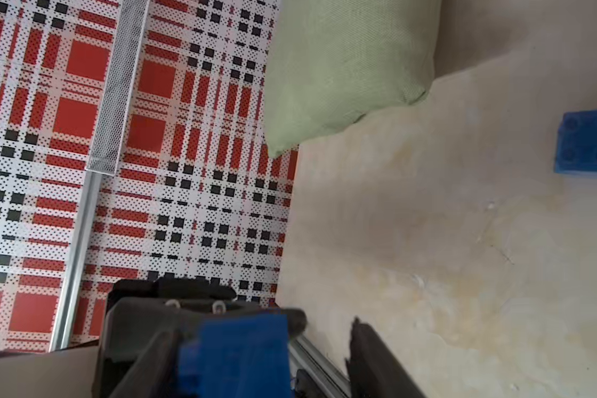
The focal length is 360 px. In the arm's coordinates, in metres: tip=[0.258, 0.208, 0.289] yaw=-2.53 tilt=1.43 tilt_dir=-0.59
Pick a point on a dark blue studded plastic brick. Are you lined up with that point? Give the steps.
Dark blue studded plastic brick: at (237, 390)
Where the gripper would land if lowered straight down: right of the image
Error right in the image ≈ 0.017 m (measured parallel to the ground, though from here the point appears left of the landing spot)
Error up in the image ≈ -0.011 m
Image right, in the arm's axes = (cos(yaw), sin(yaw)) = (cos(-2.53), sin(-2.53)) = (-0.819, -0.574)
Image up, in the arm's axes = (-sin(yaw), cos(yaw)) = (0.574, -0.819)
Move = error right * image right + error up * image up = 0.017 * (-0.819, -0.574) + (-0.011) * (0.574, -0.819) = (-0.020, -0.001) m
New position = tip + move = (0.258, 0.208) + (-0.020, -0.001) = (0.238, 0.207) m
Length of the move = sqrt((-0.020)^2 + (-0.001)^2) = 0.02002 m
Lined up (within 0.02 m)? 0.02002 >= 0.02, so no
